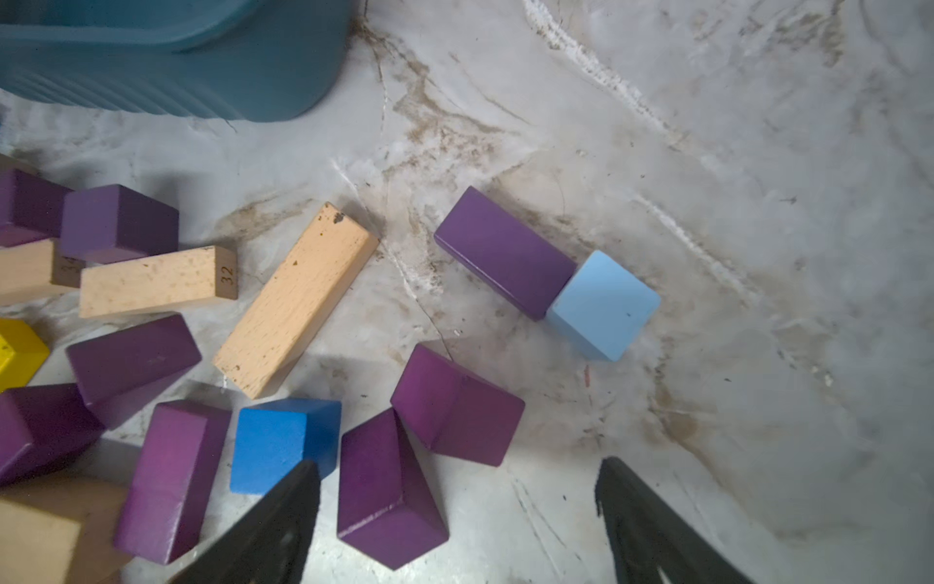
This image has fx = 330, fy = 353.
- If every pixel's x is replaced by image width minus x, does the blue cube near (287, 430) then sit to the left or right of the light blue block near (604, 305)?
- Right.
- If you packed items into a bag while scanning the picture left to right, would the light blue block near (604, 305) go in after the blue cube near (287, 430)?
- Yes.
- Turn the image a quarter turn anticlockwise: which of the blue cube near (287, 430) or the light blue block near (604, 305) is then nearer the right-hand edge?
- The blue cube.
